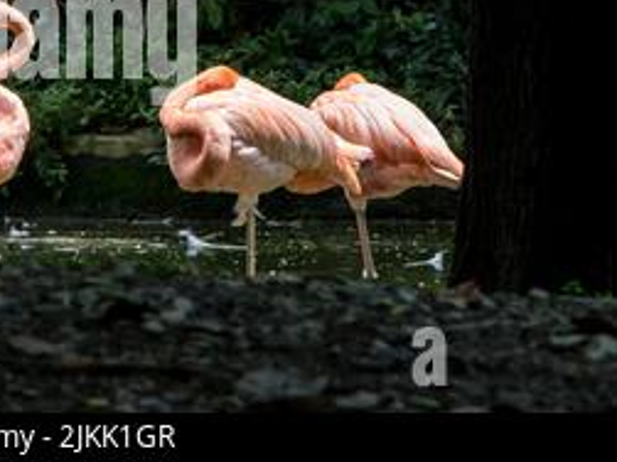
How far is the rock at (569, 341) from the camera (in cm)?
688.5
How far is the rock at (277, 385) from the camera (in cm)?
598.0
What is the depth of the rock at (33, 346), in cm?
635.5
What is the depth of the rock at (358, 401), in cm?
591.8
